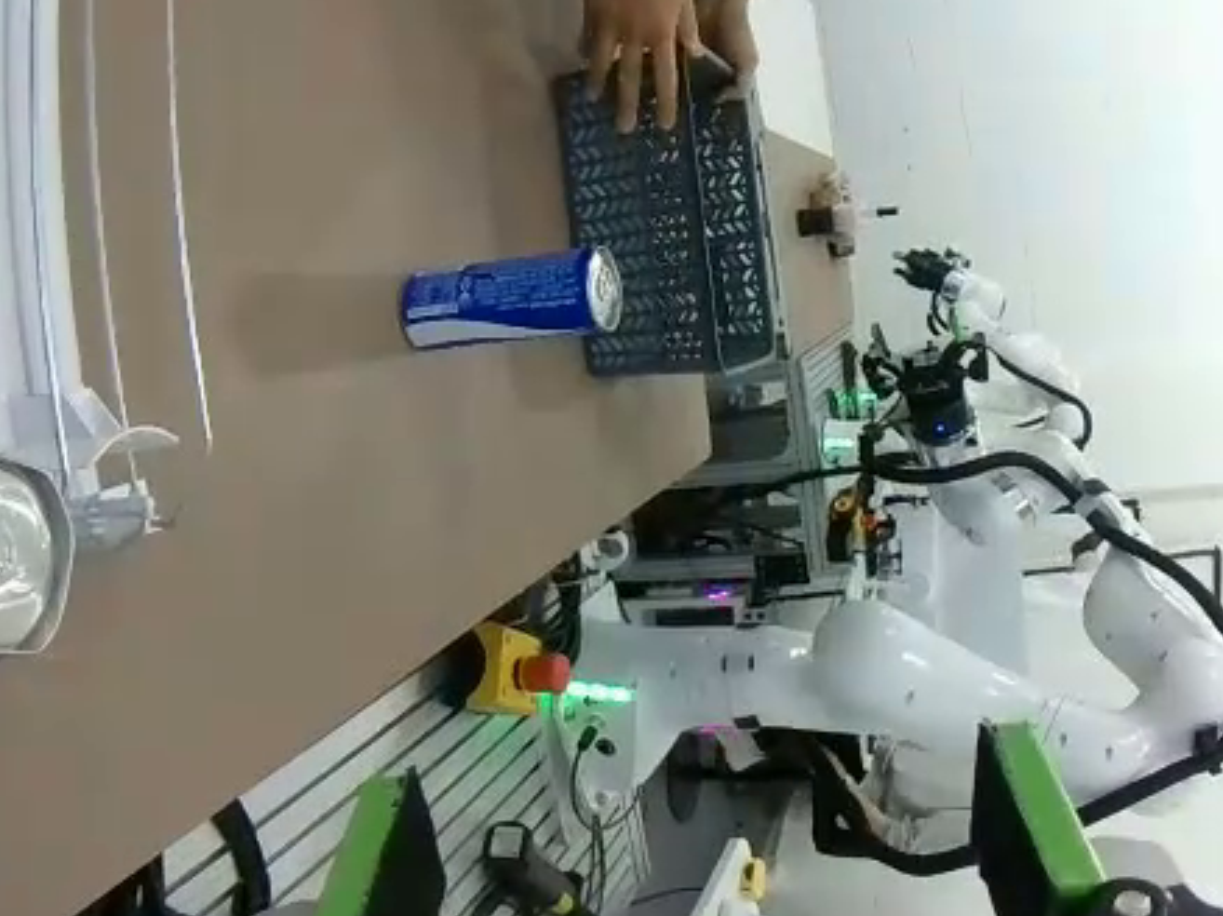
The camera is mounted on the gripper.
Any idea how wide the blue can at (562, 291) is?
A) 4 in
B) 3 in
C) 6 in
D) 2 in
Answer: D
Which of these is closer to the viewer: the grey basket at (668, 199) or the blue can at (562, 291)?
A) the grey basket
B) the blue can
Answer: B
